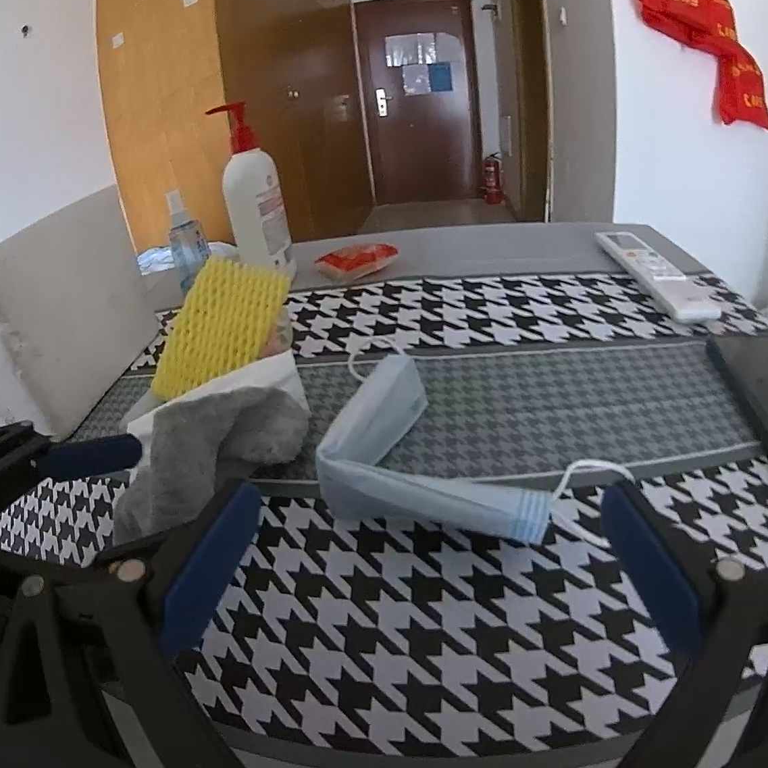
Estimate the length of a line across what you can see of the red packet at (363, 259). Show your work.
Real span: about 8.2 cm
Opposite edges: (321, 273), (397, 248)
Apparent span = sqrt((397 - 321)^2 + (273 - 248)^2) = 80 px
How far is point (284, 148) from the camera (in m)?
1.65
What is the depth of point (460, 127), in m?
3.30
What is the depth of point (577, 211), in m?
1.57
